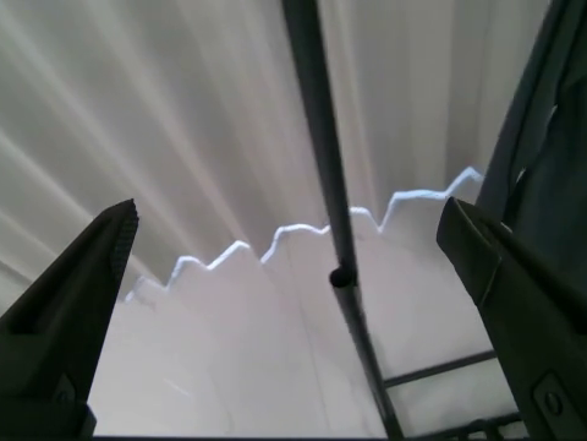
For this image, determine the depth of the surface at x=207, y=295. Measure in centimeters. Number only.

132.0

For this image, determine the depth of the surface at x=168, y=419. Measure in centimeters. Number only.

110.9

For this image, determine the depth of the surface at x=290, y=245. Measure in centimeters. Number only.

136.5

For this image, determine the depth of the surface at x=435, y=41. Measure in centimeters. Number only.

93.6

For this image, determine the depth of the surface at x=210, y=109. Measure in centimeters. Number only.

97.2

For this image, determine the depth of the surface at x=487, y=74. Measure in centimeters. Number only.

104.1

